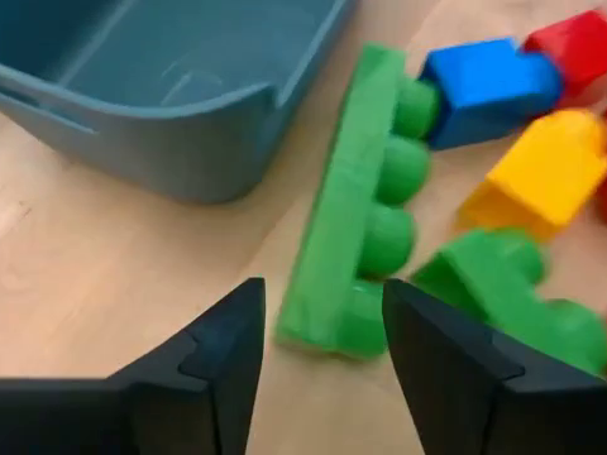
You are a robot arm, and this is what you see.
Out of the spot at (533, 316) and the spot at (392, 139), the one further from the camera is the spot at (392, 139).
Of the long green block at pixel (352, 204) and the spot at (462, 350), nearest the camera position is the spot at (462, 350).
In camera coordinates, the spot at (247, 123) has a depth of twelve centimetres.
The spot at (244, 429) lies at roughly eight centimetres from the camera.
